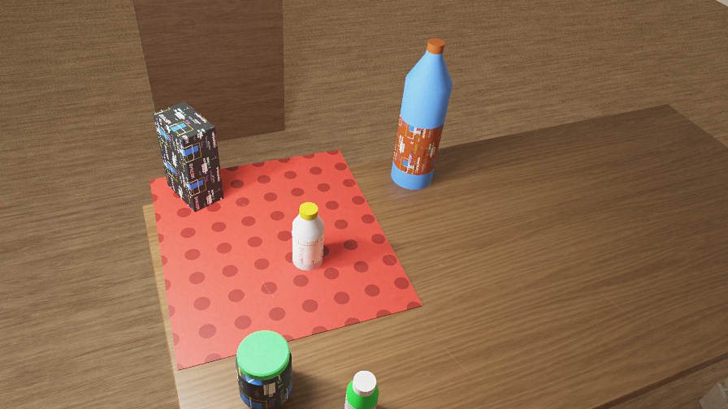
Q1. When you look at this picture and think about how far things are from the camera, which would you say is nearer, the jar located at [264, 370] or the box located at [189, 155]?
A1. The jar.

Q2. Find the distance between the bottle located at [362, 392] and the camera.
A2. 714 mm.

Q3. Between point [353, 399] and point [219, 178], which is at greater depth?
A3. Point [219, 178].

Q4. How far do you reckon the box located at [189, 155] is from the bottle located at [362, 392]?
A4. 512 mm.

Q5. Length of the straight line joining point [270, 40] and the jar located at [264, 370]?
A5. 1984 mm.

